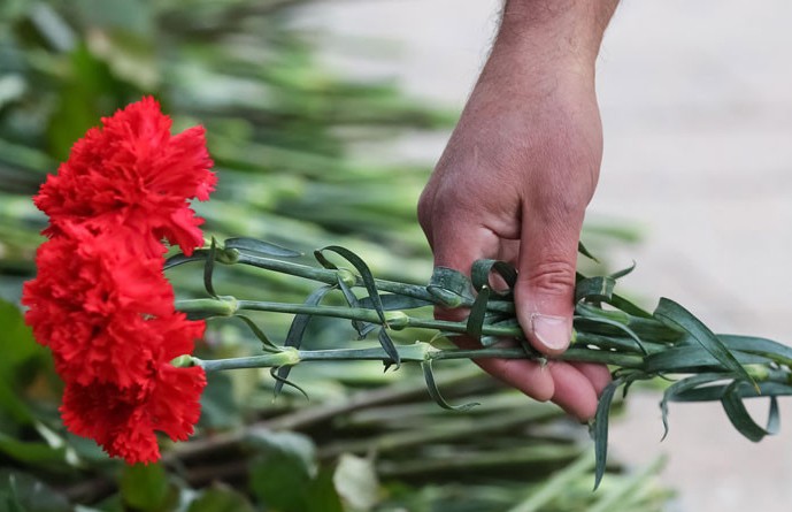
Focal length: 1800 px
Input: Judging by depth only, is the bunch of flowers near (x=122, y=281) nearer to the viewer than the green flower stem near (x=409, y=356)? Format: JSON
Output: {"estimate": true}
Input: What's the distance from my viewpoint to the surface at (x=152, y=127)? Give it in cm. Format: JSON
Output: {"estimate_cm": 73.9}
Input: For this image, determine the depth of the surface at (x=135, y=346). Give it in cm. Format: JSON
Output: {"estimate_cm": 69.8}
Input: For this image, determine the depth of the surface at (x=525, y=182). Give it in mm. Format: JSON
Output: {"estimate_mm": 877}
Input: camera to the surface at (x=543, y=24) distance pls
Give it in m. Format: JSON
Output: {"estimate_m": 0.907}
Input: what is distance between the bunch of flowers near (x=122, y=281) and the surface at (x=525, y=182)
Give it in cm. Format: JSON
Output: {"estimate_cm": 25.2}
